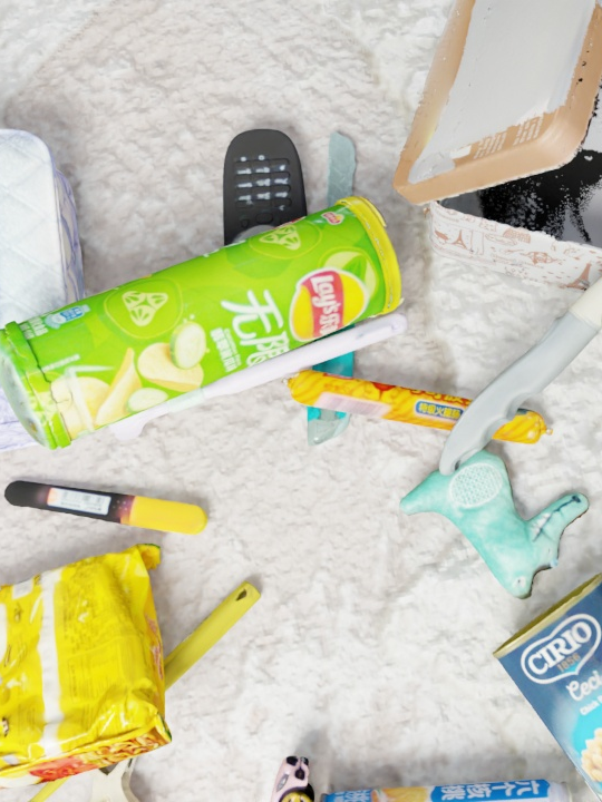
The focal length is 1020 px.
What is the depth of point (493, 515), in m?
0.58
